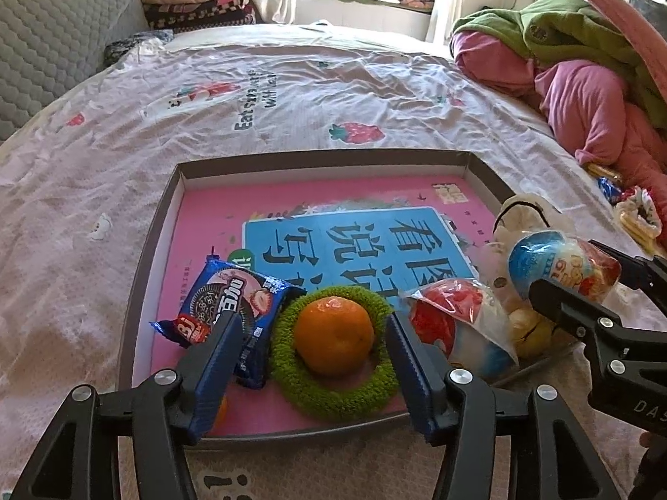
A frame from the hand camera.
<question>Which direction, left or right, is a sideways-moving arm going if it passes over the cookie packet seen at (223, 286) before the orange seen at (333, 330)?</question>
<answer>Right</answer>
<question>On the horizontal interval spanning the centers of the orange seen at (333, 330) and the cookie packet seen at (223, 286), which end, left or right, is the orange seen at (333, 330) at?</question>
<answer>Right</answer>
